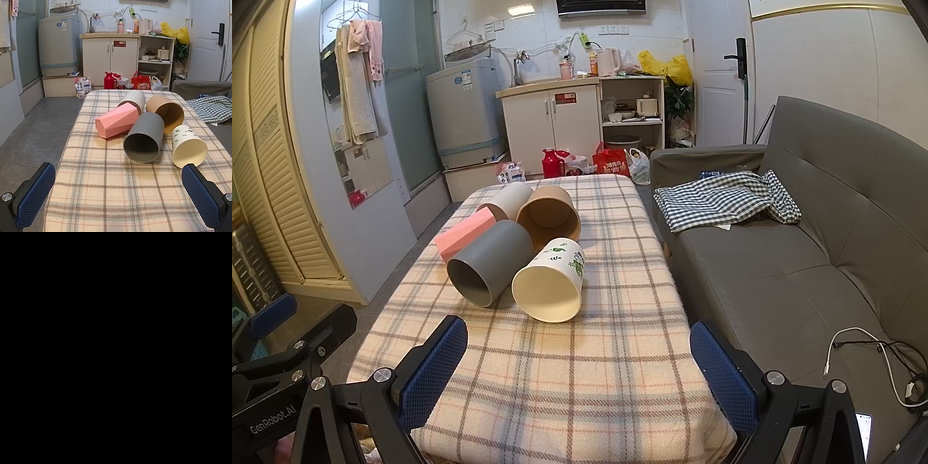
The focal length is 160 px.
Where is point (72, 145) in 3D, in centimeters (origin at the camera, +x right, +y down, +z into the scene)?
(-9.9, 6.7, 33.7)

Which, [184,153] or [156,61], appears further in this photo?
[156,61]

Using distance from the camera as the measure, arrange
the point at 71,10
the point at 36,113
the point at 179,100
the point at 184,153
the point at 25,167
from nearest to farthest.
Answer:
the point at 184,153 < the point at 179,100 < the point at 25,167 < the point at 36,113 < the point at 71,10

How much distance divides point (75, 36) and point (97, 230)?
1989mm

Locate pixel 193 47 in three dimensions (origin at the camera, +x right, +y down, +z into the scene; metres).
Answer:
(1.087, -0.989, 1.839)

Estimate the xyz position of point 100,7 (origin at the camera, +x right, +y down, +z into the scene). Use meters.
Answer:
(-0.226, -1.588, 1.861)

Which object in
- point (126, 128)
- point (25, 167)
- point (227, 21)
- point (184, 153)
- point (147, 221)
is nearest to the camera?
point (147, 221)

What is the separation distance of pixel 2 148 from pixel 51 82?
1.121 m

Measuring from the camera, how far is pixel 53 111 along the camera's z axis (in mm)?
1598

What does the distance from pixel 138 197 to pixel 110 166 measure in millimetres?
84

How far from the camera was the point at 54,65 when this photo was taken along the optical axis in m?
1.777

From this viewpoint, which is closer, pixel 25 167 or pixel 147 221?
pixel 147 221

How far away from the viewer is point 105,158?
1.006ft

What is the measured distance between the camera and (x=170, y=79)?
2157 millimetres

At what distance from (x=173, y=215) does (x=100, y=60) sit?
75.01 inches

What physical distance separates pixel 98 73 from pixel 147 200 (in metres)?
1.881

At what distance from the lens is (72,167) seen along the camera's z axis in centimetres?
27.9

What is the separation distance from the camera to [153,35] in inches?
68.57

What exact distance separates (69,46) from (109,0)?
98.1cm

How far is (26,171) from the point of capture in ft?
2.782

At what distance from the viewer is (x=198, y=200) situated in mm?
74

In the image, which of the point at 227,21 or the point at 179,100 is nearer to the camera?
the point at 179,100

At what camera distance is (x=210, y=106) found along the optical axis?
0.913m
